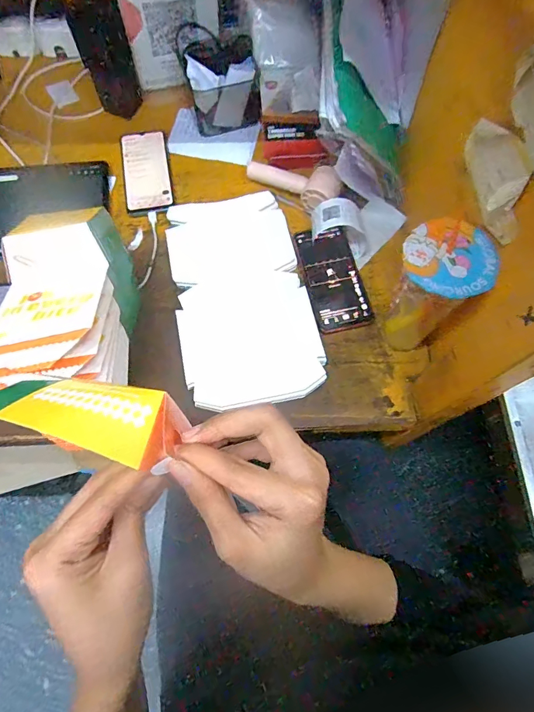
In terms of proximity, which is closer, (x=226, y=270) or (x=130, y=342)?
(x=130, y=342)

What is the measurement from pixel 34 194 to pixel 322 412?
54.8 centimetres

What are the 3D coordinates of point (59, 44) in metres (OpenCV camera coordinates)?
(-0.375, -0.565, 0.733)

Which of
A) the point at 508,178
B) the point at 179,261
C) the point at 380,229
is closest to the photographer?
the point at 508,178

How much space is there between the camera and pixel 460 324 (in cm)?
48.1

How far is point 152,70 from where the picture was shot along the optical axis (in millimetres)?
677

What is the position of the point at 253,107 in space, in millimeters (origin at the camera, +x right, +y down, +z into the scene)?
(-21, -393, 640)

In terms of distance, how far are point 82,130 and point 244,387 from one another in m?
0.52

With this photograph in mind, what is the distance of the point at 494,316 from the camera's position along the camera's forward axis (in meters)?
0.44

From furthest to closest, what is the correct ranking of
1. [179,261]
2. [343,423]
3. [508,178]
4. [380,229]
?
[380,229] → [179,261] → [343,423] → [508,178]

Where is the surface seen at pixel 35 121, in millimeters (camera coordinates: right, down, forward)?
(-393, -399, 687)

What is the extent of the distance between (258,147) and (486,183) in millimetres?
341

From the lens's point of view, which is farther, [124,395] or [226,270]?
[226,270]

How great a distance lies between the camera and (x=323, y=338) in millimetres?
543

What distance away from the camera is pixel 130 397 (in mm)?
246

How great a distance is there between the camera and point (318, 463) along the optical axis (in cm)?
23.9

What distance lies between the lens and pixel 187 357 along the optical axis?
0.53 metres

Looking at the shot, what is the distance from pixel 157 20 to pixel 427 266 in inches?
22.54

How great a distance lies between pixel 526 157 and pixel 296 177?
1.087ft

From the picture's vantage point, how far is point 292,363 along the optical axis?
53.4 centimetres

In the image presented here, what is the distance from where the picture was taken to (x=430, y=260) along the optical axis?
1.294ft

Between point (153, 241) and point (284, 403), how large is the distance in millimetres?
314

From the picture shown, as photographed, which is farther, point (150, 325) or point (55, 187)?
point (55, 187)
